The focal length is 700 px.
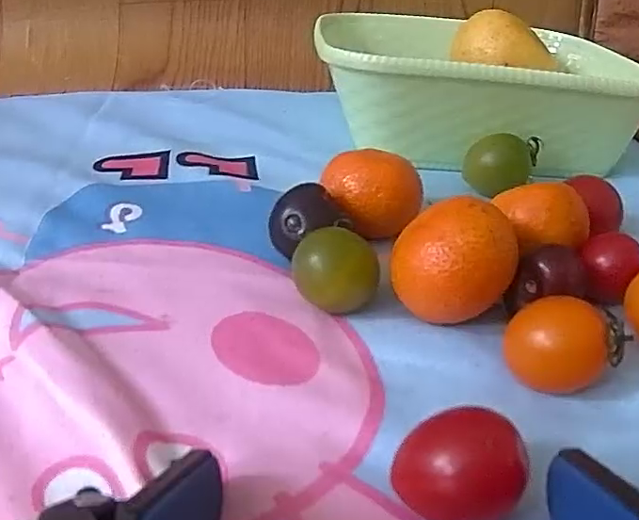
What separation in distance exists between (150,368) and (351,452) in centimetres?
6.3

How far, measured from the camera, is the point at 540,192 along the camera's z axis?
22.9 cm

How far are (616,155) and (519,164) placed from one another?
0.226 feet

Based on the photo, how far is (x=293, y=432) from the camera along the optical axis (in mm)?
174

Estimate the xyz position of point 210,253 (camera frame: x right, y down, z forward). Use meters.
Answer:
(-0.039, -0.002, 0.247)

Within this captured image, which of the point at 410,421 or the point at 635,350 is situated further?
the point at 635,350

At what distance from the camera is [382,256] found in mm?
250

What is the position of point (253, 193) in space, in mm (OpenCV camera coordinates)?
(-28, -28, 292)

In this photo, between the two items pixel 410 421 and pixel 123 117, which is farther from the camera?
pixel 123 117

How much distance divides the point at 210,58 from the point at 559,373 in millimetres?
355

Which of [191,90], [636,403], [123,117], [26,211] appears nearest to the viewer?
[636,403]

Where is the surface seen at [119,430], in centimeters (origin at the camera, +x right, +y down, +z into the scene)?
(-5.0, 4.1, 16.6)

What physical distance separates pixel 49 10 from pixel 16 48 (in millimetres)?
35

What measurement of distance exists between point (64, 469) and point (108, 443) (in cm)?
1.3

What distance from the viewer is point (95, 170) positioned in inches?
12.47

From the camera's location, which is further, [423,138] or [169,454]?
[423,138]

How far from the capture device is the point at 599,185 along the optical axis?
0.838 ft

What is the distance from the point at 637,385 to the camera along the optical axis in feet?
0.623

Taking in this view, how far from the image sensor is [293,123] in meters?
0.370

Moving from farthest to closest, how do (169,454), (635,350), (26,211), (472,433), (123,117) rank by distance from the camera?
(123,117), (26,211), (635,350), (169,454), (472,433)

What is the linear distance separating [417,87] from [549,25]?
25.4 cm

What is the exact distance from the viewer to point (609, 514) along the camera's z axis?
0.356 feet

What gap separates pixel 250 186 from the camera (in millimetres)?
297
